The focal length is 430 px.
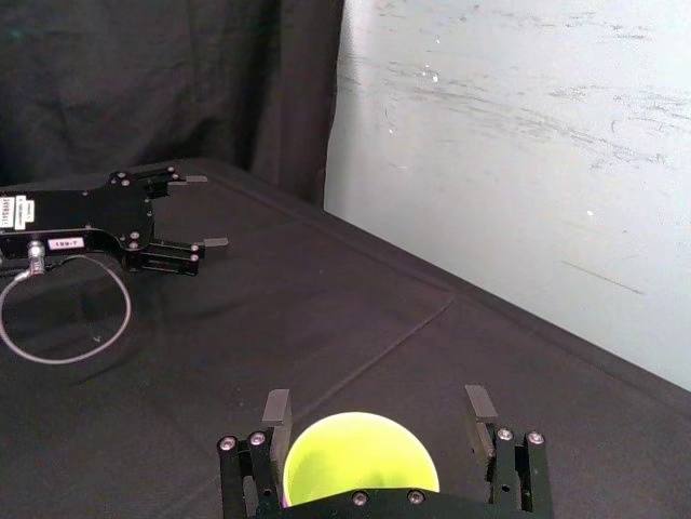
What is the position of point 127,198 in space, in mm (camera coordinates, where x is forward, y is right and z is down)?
(326, -171, -52)

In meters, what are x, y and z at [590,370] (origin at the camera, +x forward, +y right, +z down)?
(0.396, 0.225, 0.098)

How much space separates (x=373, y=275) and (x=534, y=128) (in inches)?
14.50

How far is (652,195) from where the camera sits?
567 mm

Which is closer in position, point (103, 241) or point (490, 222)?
point (103, 241)

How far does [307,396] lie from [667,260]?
538 millimetres

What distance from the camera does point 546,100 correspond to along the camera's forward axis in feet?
2.054

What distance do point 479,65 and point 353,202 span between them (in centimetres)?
40.4

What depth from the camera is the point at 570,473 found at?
0.302 meters

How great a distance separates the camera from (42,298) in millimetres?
410

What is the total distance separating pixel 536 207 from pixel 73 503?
2.227 ft

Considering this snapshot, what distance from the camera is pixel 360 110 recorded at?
2.911ft

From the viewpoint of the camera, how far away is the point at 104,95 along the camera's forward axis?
0.664 metres

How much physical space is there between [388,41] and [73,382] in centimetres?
74.4

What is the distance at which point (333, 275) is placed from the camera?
0.499 meters

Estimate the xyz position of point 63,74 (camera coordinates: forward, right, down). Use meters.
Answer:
(0.630, -0.429, -0.288)

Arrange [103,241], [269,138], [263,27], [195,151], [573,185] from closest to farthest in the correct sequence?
1. [103,241]
2. [573,185]
3. [263,27]
4. [195,151]
5. [269,138]

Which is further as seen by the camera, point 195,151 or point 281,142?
point 281,142

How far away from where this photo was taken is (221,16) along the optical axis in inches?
26.87

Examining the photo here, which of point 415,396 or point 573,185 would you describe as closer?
point 415,396

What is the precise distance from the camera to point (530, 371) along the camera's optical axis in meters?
0.388

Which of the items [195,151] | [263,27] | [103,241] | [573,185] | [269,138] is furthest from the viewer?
[269,138]

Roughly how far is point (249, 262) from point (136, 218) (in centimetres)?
19.7
